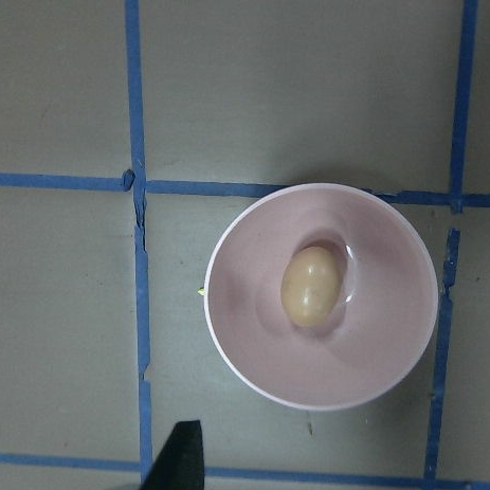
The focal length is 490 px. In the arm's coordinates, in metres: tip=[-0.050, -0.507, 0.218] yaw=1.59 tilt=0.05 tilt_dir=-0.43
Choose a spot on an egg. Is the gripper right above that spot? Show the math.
Egg: pixel (311, 279)
Going straight down, the gripper lands at: (335, 295)
Offset right in the image ≈ -0.017 m
Offset up in the image ≈ 0.013 m
Image right, in the arm's axes = (cos(yaw), sin(yaw)) = (cos(1.59), sin(1.59)) = (-0.019, 1.000)
Image up, in the arm's axes = (-sin(yaw), cos(yaw)) = (-1.000, -0.019)
Move = offset right × image right + offset up × image up = -0.017 × (-0.019, 1.000) + 0.013 × (-1.000, -0.019) = (-0.013, -0.017) m
New position = tip + move = (-0.050, -0.507) + (-0.013, -0.017) = (-0.063, -0.524) m
Length of the move = √((-0.013)² + (-0.017)²) = 0.021 m
Lined up (within 0.02 m)? 0.021 ≥ 0.02, so no
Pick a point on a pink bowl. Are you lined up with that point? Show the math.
Pink bowl: pixel (337, 364)
Going straight down, the gripper lands at: (335, 295)
Offset right in the image ≈ 0.000 m
Offset up in the image ≈ -0.049 m
Image right, in the arm's axes = (cos(yaw), sin(yaw)) = (cos(1.59), sin(1.59)) = (-0.019, 1.000)
Image up, in the arm's axes = (-sin(yaw), cos(yaw)) = (-1.000, -0.019)
Move = offset right × image right + offset up × image up = 0.000 × (-0.019, 1.000) + (-0.049) × (-1.000, -0.019) = (0.049, 0.001) m
New position = tip + move = (-0.050, -0.507) + (0.049, 0.001) = (-0.001, -0.506) m
Length of the move = √(0.049² + 0.001²) = 0.049 m
Lined up (within 0.02 m)? 0.049 ≥ 0.02, so no
